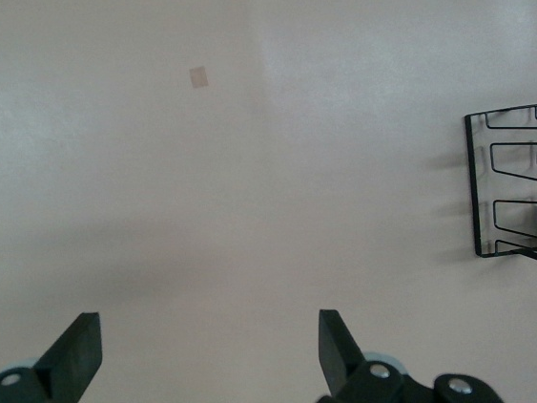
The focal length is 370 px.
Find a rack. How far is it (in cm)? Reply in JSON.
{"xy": [503, 183], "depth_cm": 57.5}
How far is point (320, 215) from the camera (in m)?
0.578
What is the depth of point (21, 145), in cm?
56.6
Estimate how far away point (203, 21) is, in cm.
55.2
